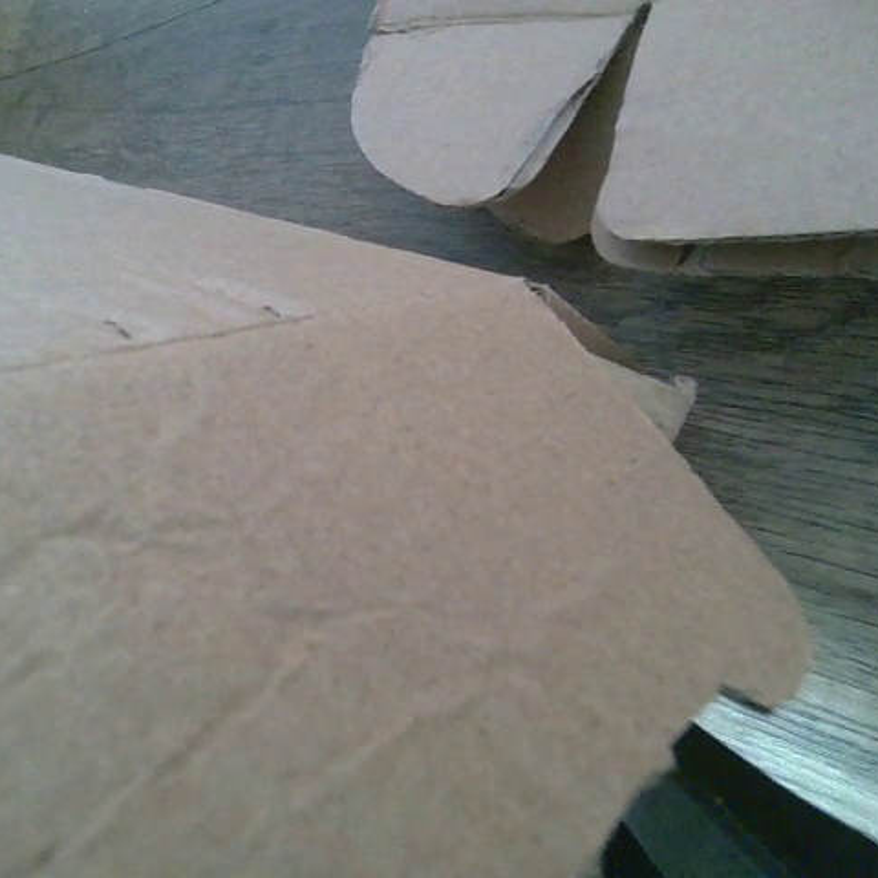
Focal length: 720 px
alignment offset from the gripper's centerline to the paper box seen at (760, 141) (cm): right by 5.5, up by 6.7
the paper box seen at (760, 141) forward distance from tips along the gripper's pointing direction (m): 0.035
